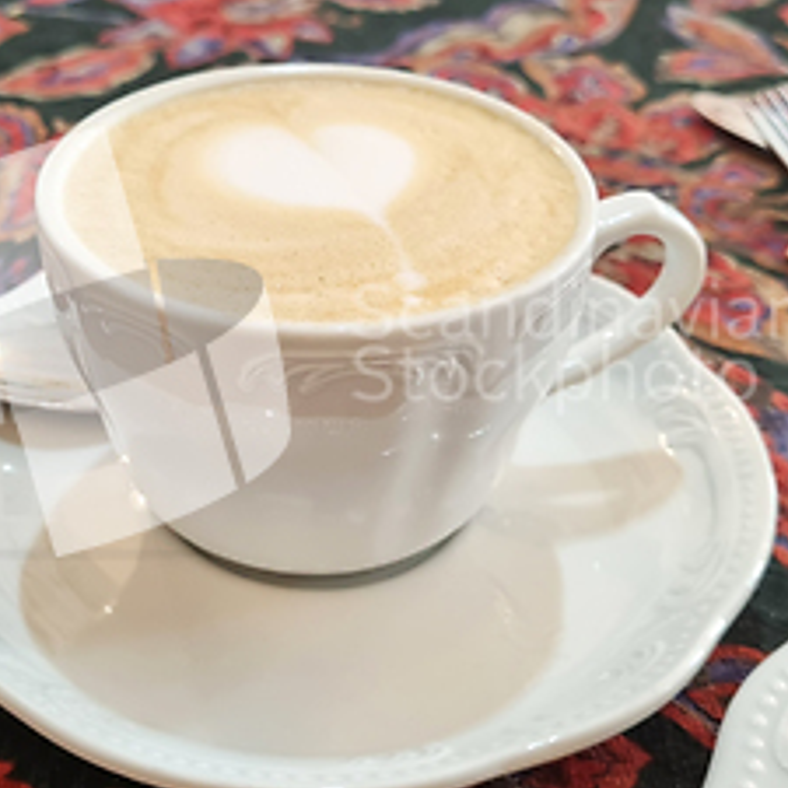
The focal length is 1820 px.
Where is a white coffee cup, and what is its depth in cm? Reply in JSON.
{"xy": [330, 386], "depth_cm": 30.0}
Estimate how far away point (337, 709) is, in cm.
30.4
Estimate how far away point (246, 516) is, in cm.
32.0
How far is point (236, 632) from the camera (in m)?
0.320
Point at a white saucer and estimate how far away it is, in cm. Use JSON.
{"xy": [362, 653], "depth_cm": 31.6}
